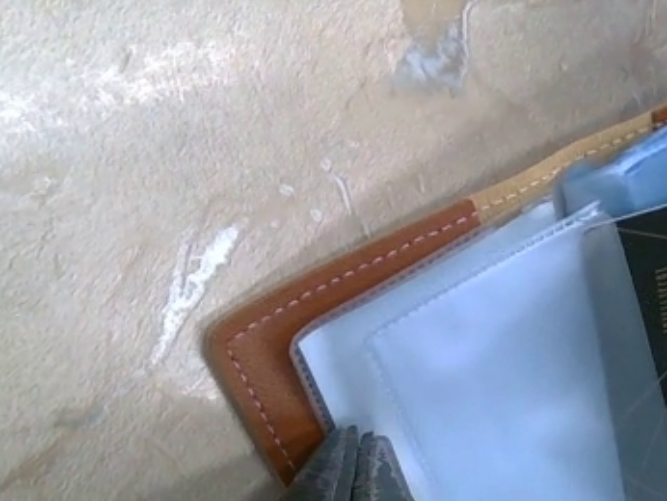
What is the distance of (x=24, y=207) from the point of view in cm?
12.3

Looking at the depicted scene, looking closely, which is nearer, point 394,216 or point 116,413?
point 116,413

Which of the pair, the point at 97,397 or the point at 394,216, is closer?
the point at 97,397

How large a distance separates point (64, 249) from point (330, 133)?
0.179ft

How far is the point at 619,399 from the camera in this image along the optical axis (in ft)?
0.50

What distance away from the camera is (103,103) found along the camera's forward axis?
0.13 metres

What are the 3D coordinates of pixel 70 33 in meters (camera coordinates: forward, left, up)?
(0.127, 0.042, 0.034)

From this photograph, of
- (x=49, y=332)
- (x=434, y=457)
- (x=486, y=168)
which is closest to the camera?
(x=49, y=332)

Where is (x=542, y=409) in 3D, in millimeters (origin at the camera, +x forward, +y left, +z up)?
(152, -44, -33)

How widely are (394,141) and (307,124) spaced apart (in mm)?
20

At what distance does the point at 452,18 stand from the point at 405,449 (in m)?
0.09

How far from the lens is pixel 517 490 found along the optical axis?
15.5 cm

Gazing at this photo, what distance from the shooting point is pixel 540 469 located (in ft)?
0.51

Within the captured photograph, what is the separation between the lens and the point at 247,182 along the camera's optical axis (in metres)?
0.14

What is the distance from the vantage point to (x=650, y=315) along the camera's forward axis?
0.14 meters

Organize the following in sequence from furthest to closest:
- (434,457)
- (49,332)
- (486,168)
1. (486,168)
2. (434,457)
3. (49,332)

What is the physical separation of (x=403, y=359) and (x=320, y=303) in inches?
0.78

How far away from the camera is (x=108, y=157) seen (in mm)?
130

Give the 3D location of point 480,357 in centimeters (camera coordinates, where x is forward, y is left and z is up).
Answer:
(14.9, -3.0, -2.2)

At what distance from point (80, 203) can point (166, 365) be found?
0.101 feet

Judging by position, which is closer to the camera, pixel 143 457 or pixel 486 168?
pixel 143 457

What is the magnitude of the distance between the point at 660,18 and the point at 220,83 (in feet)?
0.42

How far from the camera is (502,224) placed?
5.88 inches
